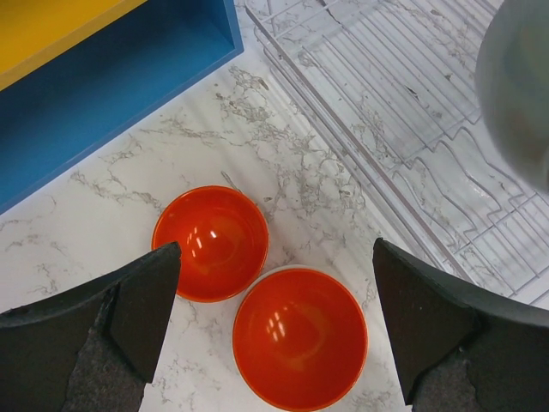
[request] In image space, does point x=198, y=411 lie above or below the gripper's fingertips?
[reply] below
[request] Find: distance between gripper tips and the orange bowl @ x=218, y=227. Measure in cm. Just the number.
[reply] 21.5
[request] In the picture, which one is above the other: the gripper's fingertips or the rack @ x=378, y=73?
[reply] the rack @ x=378, y=73
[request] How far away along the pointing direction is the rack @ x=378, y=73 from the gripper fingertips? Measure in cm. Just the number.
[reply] 31.9
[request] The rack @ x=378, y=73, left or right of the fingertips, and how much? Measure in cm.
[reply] right 12.8
